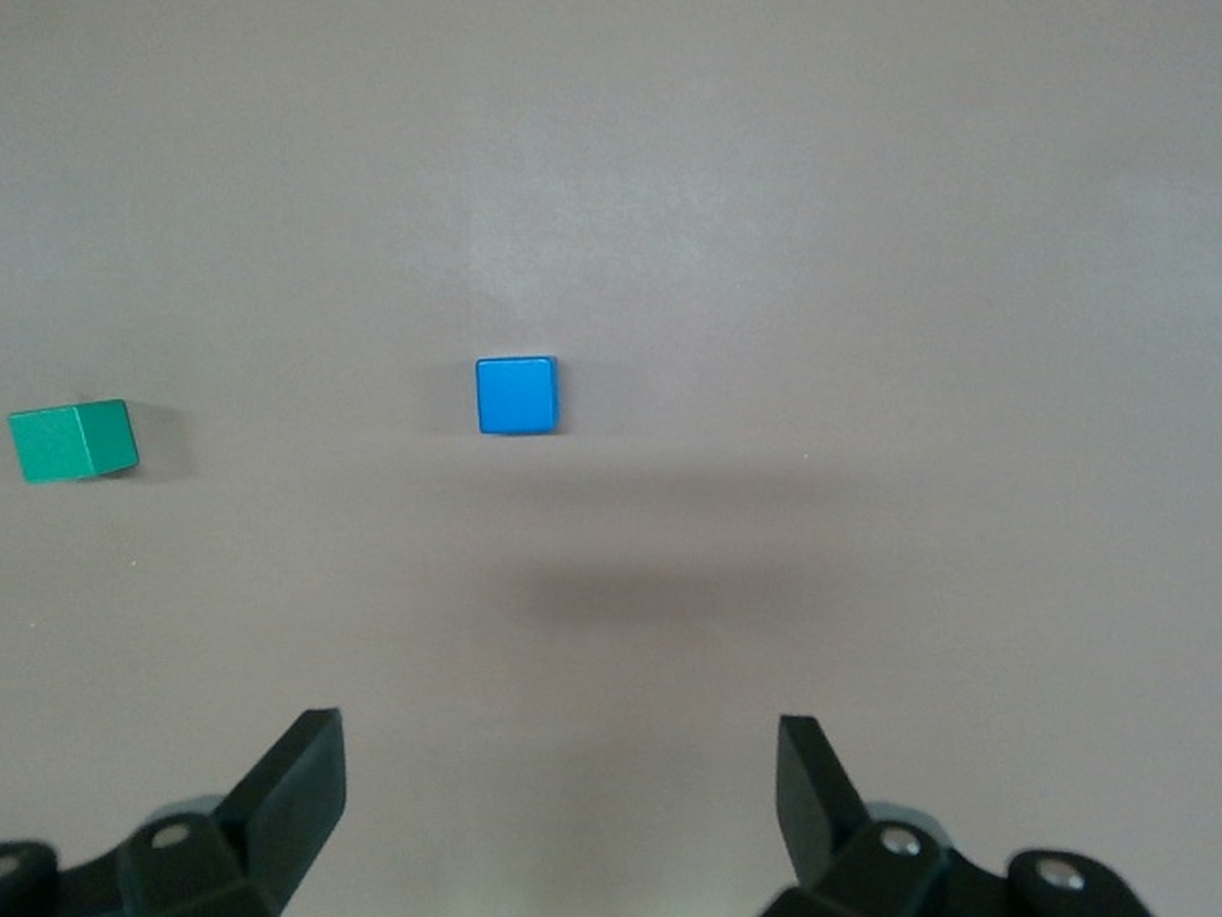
Splitting the picture with one vertical line so the green block seen at (75, 442) and the blue block seen at (518, 398) land on different sides, which side gets the green block seen at (75, 442): right or left?
Options: left | right
Answer:
left
Horizontally in the camera view, the space between the green block seen at (75, 442) and the blue block seen at (518, 398) lies on which side of the green block seen at (75, 442), right or left?
Options: right | left
Answer:
right
